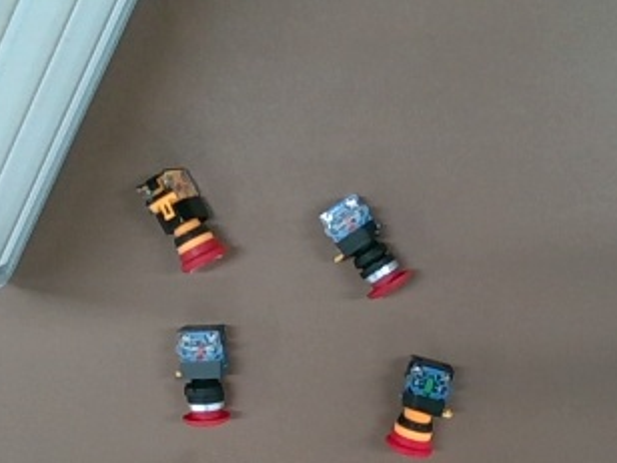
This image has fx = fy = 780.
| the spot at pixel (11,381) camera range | 64.3 cm. |
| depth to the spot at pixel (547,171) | 60.1 cm. |
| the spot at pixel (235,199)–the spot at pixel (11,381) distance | 24.4 cm. |
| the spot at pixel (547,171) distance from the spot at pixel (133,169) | 32.2 cm. |
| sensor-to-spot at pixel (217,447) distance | 63.7 cm. |
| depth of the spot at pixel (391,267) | 59.0 cm. |
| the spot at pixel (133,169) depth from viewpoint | 62.2 cm. |
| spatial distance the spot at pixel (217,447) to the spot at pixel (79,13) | 34.8 cm. |
